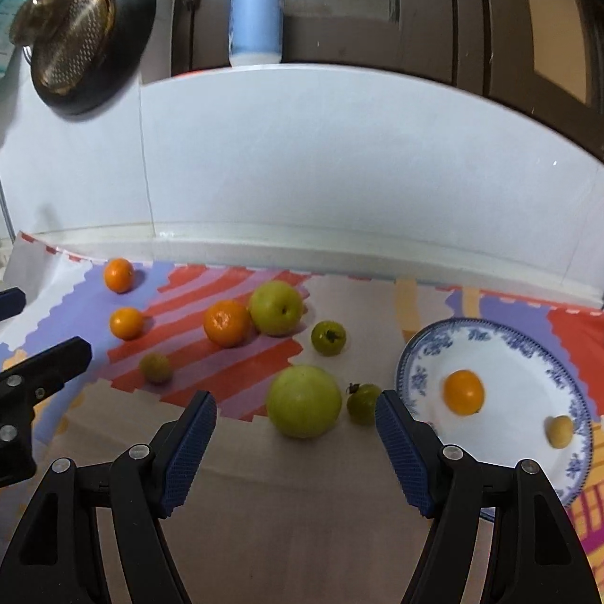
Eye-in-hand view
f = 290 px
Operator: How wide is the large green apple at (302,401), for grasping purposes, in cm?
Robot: Looks like 5 centimeters.
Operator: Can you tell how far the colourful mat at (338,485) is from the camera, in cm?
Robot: I'd say 16 centimeters.
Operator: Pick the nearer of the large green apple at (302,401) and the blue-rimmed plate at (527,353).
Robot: Looks like the large green apple.
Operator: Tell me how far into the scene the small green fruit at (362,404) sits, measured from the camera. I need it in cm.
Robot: The depth is 19 centimeters.
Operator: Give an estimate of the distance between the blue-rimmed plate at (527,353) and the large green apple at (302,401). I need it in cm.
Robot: The distance is about 25 centimeters.
